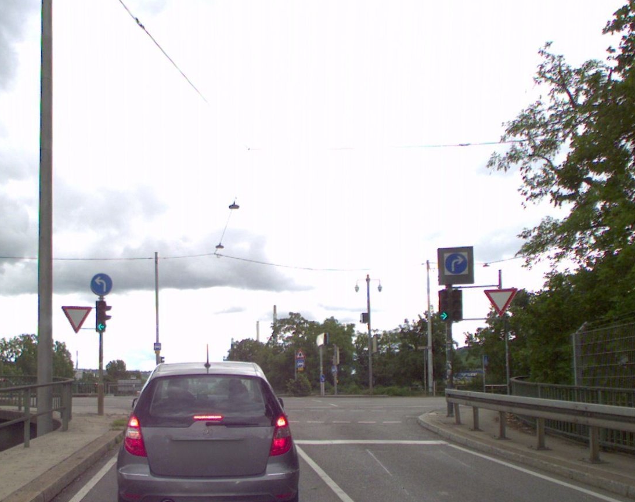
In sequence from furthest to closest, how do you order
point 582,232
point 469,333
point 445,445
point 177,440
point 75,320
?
point 469,333
point 582,232
point 75,320
point 445,445
point 177,440

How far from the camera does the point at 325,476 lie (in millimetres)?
7194

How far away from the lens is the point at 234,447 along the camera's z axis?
4.82m

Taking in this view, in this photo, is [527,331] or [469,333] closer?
[527,331]

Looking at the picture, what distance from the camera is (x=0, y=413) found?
14278 millimetres

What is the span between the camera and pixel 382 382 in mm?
53338

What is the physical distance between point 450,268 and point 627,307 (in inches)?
159

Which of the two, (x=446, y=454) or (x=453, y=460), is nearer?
(x=453, y=460)

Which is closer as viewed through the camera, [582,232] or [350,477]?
[350,477]

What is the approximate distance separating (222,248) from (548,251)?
17.4m

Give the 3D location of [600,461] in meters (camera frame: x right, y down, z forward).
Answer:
(3.85, 2.93, 8.34)

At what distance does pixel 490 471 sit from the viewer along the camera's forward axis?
26.4 feet

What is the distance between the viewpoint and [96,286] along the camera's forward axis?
580 inches

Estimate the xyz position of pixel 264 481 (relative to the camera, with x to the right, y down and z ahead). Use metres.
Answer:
(-0.47, 2.02, 4.78)

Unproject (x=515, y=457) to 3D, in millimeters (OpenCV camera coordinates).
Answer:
(3027, 3202, 9115)

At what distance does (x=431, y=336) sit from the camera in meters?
49.6

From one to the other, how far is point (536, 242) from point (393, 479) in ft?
51.6

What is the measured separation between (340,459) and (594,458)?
3497 millimetres

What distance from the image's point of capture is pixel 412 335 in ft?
176

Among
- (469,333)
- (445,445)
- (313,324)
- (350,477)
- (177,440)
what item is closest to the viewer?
(177,440)

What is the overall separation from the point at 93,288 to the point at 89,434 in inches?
224

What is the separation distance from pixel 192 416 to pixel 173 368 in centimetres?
54

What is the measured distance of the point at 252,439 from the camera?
4.95 metres
